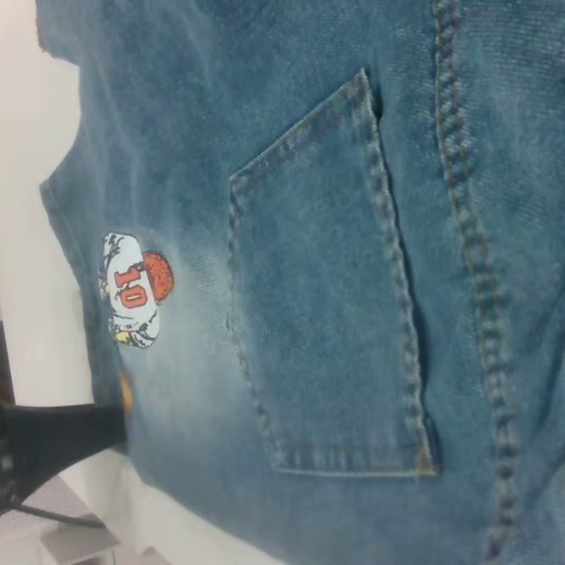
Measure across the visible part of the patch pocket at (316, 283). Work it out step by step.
Actual size ~ 11.9 cm
Edges: (291, 128), (347, 475)
Apparent size = sqrt((347 - 291)**2 + (475 - 128)**2) = 351 px
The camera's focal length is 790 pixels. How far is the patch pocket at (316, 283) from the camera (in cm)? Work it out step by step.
Distance from the camera = focal length * actual size / apparent size = 790 * 11.9 / 351 = 26.8 cm
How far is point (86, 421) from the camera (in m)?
0.490
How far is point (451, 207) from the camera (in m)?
0.199
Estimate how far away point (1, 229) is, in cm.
79.4
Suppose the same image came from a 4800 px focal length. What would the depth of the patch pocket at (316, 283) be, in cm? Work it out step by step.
Distance from the camera = focal length * actual size / apparent size = 4800 * 11.9 / 351 = 162.7 cm
